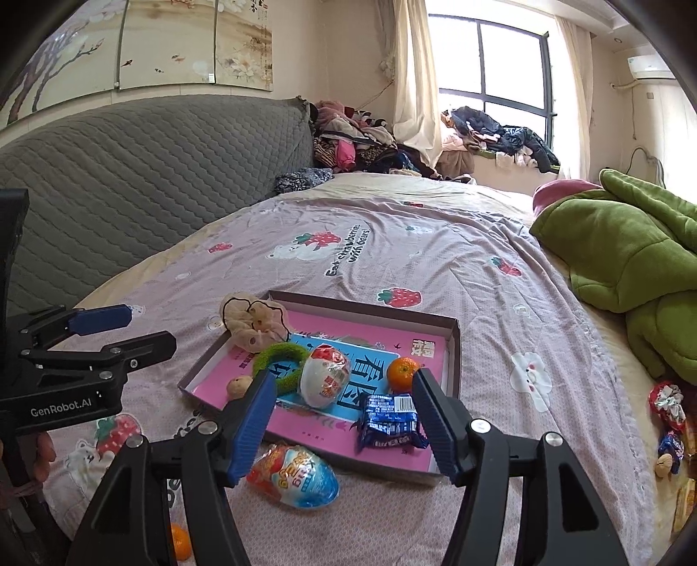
Across, is the plastic-wrapped egg-shaped toy at (325, 376) bigger than 0.1 metres?
A) No B) Yes
A
Which is closer to where the photo was taken from, the grey quilted headboard or the orange at (400, 372)?
A) the grey quilted headboard B) the orange
B
Camera distance of the plastic-wrapped egg-shaped toy at (325, 376)?
A) 0.17 metres B) 0.11 metres C) 0.26 metres
C
what is distance between the strawberry-print sheet at (538, 370) and the plastic-wrapped egg-shaped toy at (325, 376)
A) 0.07 metres B) 0.14 metres C) 0.29 metres D) 0.60 metres
C
